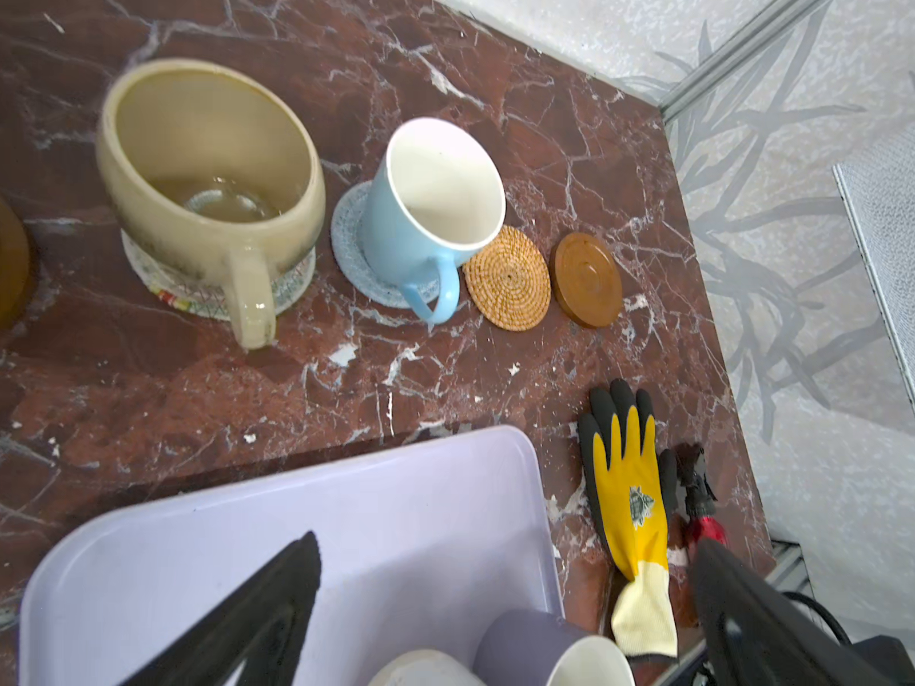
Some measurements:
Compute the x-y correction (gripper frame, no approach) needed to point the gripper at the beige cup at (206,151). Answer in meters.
left: 0.178m, up: 0.080m
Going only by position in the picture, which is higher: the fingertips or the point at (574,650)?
the fingertips
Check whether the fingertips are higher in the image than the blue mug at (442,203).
no
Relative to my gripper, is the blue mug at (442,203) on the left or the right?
left
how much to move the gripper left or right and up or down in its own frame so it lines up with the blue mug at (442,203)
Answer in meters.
left: 0.045m, up: 0.042m
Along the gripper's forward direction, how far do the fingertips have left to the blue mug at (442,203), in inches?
about 10.3in
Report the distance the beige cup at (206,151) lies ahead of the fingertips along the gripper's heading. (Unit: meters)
about 0.198m
